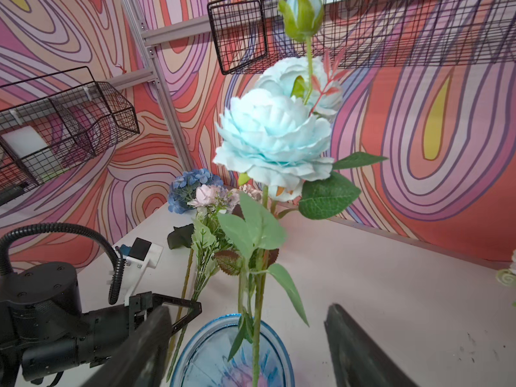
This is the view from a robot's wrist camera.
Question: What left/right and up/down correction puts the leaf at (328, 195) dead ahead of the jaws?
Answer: 52 millimetres right; 25 millimetres up

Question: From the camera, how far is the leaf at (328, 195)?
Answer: approx. 135 millimetres

